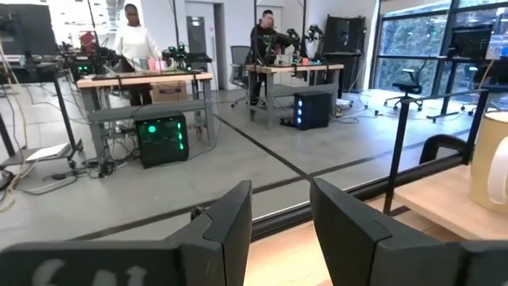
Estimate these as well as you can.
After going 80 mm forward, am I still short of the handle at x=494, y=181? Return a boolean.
True
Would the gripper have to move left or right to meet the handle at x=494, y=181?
Confirmed: right.
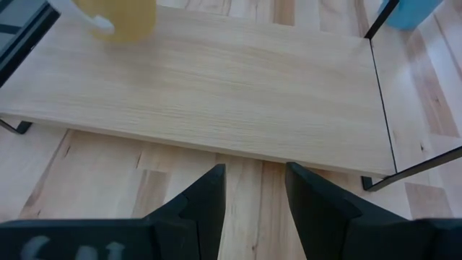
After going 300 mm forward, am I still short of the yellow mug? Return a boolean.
False
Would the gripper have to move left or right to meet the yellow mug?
Confirmed: left.
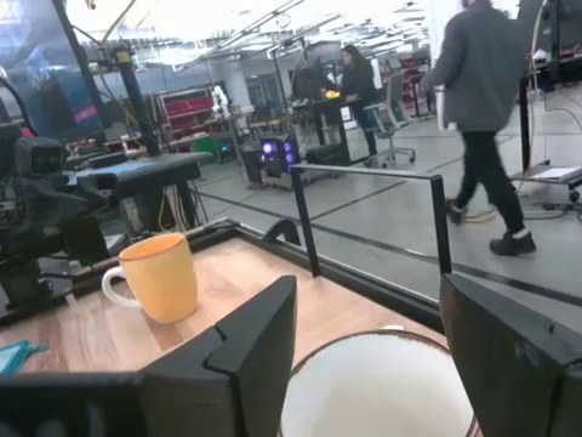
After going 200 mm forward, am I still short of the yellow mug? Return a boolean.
True
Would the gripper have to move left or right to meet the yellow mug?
Confirmed: left.
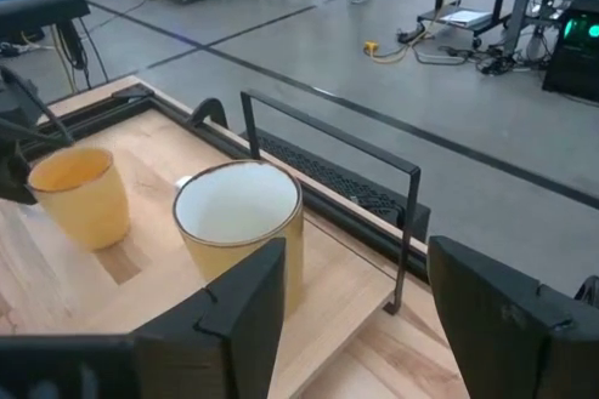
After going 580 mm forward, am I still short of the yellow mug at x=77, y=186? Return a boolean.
False
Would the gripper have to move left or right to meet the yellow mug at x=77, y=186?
Confirmed: left.
